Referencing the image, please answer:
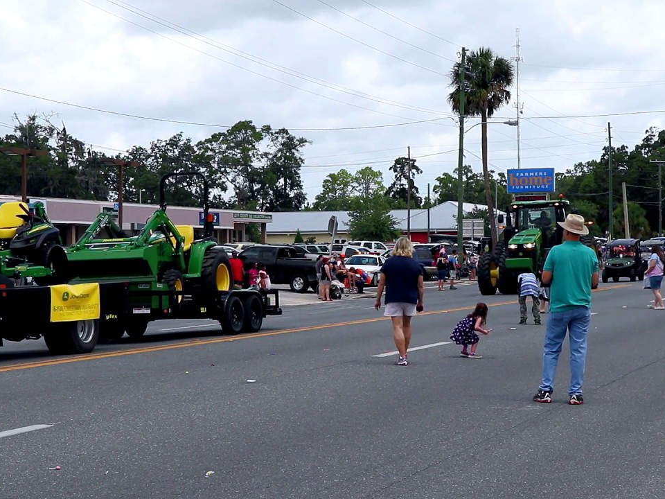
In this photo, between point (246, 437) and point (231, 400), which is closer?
point (246, 437)

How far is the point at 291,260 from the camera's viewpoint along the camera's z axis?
1521 inches

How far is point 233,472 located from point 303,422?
2.04 metres

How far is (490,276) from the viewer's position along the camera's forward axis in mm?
34493

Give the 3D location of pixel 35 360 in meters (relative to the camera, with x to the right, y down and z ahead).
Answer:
(-4.11, 1.53, 13.97)

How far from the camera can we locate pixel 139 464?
289 inches

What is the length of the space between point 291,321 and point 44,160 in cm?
5647

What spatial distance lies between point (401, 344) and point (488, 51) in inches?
1724

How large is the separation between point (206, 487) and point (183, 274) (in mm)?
11325

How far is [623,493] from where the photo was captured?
22.0 feet

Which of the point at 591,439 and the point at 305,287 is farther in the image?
the point at 305,287

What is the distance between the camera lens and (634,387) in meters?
11.6

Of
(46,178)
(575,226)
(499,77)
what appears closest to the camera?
(575,226)

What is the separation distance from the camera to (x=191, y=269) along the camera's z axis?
1793 centimetres

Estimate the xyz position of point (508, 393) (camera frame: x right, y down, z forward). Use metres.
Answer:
(1.97, 1.61, 11.06)

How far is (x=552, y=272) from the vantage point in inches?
398

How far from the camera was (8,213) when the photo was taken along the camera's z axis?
15091 mm

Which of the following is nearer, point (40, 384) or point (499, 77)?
point (40, 384)

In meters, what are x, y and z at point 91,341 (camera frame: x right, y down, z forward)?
(-3.61, 1.37, 15.03)

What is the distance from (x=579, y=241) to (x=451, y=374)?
2.98 m

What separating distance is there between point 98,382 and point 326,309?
18051mm

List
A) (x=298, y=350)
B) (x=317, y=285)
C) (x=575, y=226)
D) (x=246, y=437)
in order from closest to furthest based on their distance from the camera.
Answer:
1. (x=246, y=437)
2. (x=575, y=226)
3. (x=298, y=350)
4. (x=317, y=285)

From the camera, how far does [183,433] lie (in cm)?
854
